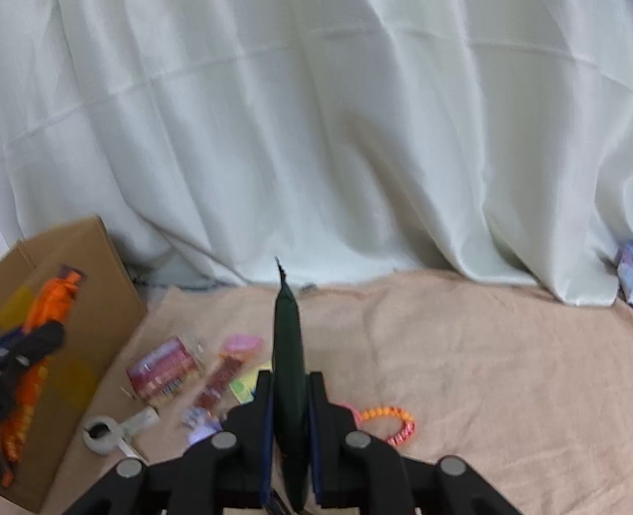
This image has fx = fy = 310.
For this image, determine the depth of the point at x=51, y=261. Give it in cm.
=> 23.4 cm
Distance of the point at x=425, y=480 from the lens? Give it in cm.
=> 6.0 cm
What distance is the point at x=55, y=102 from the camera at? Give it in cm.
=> 24.9 cm
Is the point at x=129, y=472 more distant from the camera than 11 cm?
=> No
